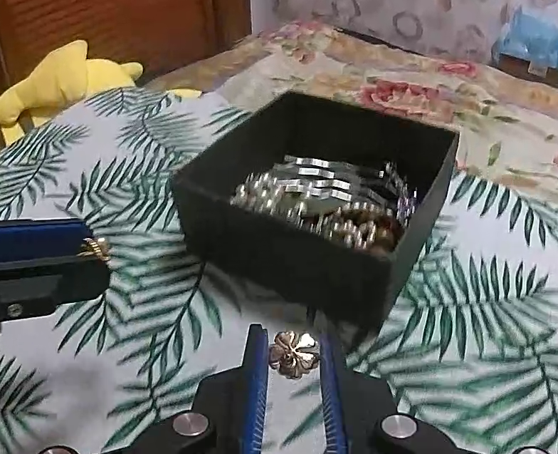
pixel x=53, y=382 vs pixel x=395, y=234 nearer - pixel x=53, y=382
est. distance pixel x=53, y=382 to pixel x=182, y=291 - 4 inches
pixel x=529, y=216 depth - 11 inches
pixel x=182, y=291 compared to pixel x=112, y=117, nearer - pixel x=182, y=291
